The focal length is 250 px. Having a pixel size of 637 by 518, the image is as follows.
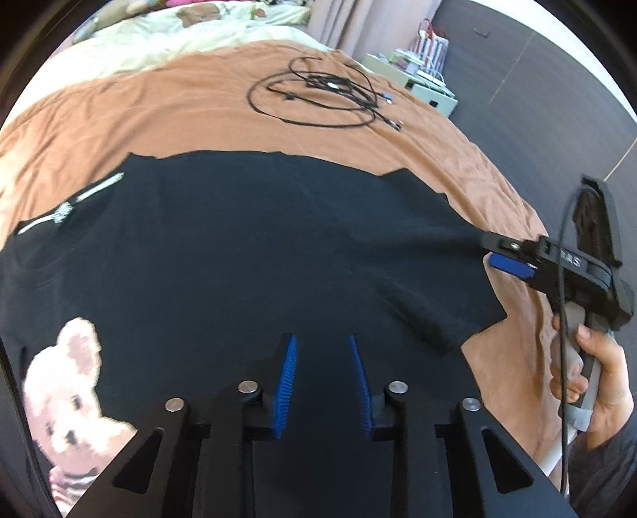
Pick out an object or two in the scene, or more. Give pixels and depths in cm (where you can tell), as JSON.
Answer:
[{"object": "black T-shirt", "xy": [254, 255], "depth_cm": 16.7}, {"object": "white-striped neck label", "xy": [67, 207]}, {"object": "brown blanket", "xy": [167, 119], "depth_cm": 21.7}]

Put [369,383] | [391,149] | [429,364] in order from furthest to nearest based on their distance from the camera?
1. [391,149]
2. [429,364]
3. [369,383]

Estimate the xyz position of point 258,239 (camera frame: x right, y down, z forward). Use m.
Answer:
(-0.044, -0.026, 0.173)

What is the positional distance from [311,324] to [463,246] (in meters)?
0.170

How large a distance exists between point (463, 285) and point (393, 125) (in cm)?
27.3

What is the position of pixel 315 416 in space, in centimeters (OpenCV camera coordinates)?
(-0.2, 8.0, 12.4)

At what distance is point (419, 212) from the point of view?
0.232 metres

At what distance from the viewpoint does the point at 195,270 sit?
151mm

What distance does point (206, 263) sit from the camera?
0.155m

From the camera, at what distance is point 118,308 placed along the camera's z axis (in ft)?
0.405

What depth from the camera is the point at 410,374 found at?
0.488 ft

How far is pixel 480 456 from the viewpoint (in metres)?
0.041

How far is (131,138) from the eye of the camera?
0.191 metres

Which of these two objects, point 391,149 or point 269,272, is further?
point 391,149

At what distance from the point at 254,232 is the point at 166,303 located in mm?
81

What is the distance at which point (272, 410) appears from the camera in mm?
69

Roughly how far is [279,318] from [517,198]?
506 mm

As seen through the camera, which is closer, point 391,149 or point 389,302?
point 389,302
